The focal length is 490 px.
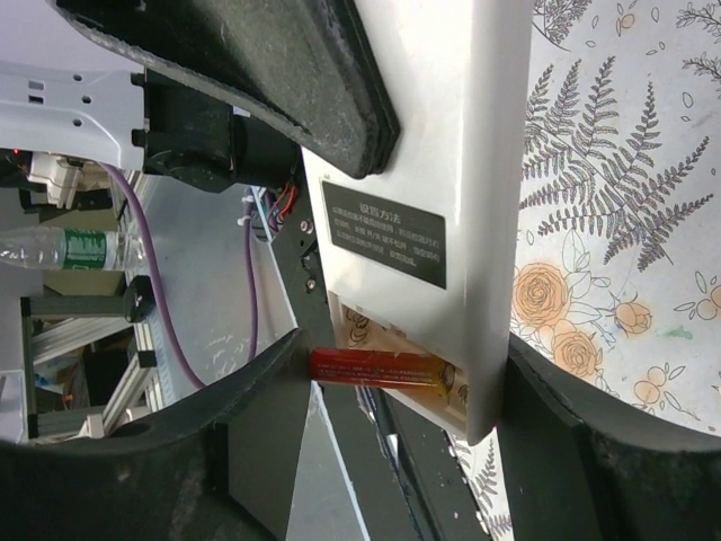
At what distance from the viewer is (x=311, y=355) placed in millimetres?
139

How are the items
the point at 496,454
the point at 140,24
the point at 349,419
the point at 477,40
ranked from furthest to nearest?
1. the point at 349,419
2. the point at 496,454
3. the point at 140,24
4. the point at 477,40

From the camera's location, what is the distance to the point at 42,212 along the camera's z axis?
5.648ft

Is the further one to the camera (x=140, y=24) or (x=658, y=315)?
(x=658, y=315)

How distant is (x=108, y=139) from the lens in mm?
377

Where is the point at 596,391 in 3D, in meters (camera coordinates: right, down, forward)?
(0.044, 0.023, 0.087)

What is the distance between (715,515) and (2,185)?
1.639m

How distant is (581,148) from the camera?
0.271 meters

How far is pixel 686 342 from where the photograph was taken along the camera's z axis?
0.225 m

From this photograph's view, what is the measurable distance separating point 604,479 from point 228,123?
41.7 centimetres

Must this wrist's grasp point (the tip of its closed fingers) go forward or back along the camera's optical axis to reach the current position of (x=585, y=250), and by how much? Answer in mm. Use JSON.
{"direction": "forward", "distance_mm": 118}

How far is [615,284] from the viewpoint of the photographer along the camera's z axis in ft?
0.829

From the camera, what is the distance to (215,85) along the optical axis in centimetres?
10.4

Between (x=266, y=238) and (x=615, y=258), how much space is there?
1.224ft

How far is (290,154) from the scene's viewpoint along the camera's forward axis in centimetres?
46.8

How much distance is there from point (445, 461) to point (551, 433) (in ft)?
0.917

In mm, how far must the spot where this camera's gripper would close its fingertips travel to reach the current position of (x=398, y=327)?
29

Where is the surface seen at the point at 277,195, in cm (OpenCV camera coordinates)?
(-8.4, -7.7, 51.1)

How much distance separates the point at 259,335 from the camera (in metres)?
0.546

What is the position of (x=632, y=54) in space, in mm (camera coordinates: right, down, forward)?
(147, -117, 250)

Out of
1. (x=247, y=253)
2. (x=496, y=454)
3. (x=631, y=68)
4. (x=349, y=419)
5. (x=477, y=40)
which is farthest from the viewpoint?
(x=247, y=253)

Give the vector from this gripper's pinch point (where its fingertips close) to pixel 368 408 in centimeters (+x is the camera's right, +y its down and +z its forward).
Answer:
(-0.5, 9.3, 24.9)

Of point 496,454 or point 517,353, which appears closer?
point 517,353

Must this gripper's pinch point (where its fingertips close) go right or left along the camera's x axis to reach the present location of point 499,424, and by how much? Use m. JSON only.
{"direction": "right", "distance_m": 0.024}

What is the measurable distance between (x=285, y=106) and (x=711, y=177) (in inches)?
8.69

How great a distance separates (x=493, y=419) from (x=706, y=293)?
0.558ft

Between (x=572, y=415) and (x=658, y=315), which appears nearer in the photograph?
(x=572, y=415)
